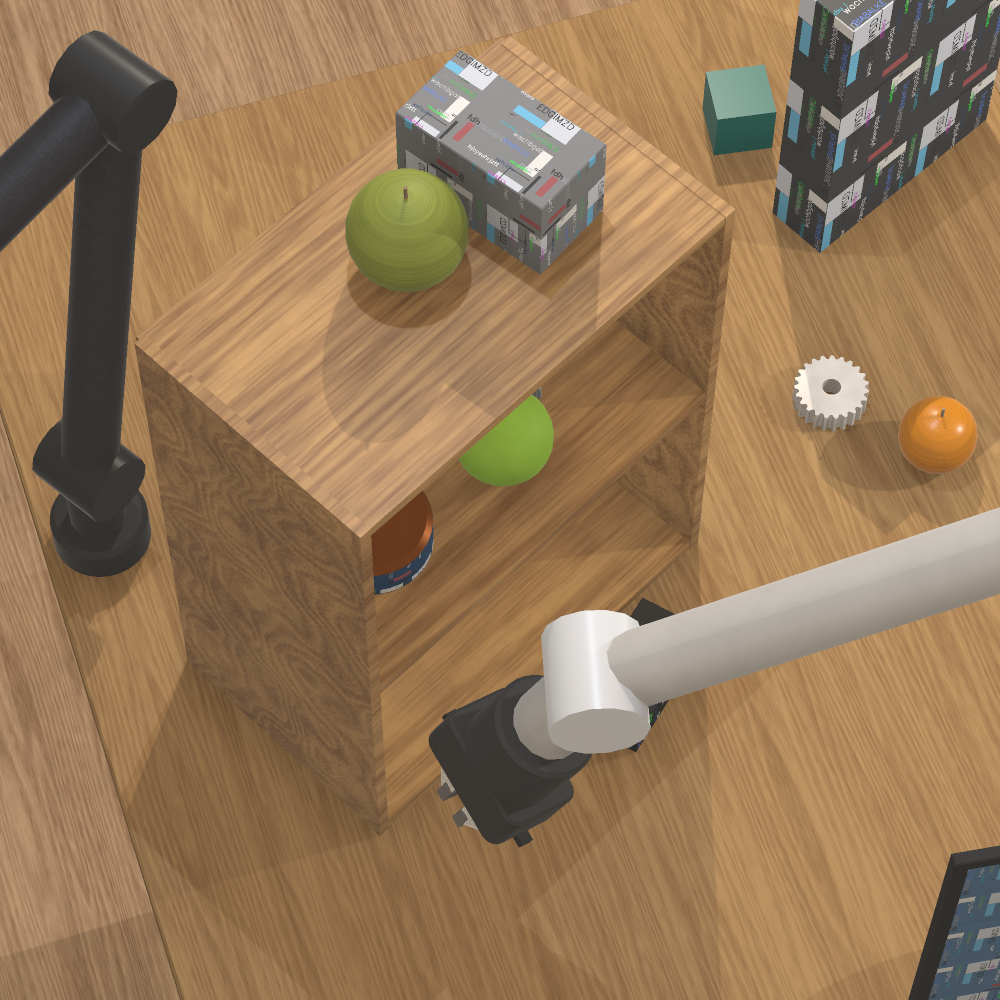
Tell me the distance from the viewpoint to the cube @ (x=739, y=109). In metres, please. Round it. Approximately 2.7 m
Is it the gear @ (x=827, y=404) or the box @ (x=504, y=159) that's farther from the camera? The gear
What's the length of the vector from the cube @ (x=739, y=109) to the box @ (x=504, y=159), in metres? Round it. Approximately 0.6 m
